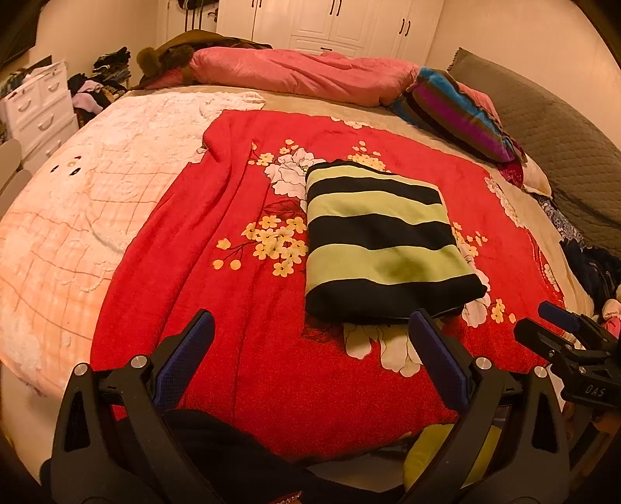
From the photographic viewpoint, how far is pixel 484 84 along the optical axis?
3.639 ft

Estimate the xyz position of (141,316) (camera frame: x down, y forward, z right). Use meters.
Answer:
(0.071, 0.194, -0.174)

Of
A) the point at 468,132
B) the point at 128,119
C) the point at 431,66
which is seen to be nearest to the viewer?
the point at 128,119

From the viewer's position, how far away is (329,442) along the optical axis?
0.540 ft

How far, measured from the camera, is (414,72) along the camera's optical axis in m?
0.74

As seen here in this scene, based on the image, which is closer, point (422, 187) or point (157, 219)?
point (157, 219)

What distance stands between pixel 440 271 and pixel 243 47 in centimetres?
121.8

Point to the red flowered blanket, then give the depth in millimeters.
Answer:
(241,310), 231 millimeters

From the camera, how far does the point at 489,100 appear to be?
0.79m

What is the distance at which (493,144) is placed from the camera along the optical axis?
0.68 meters

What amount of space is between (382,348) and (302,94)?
86.0cm

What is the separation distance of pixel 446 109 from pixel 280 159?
0.68 meters

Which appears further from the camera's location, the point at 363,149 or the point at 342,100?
the point at 342,100

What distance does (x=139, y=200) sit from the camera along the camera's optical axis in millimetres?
309

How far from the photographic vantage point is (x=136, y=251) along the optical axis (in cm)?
23.4

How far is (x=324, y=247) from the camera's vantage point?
0.24m

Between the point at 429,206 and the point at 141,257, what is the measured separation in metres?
0.37

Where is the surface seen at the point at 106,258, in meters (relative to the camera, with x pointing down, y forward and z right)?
(0.015, 0.232, -0.272)
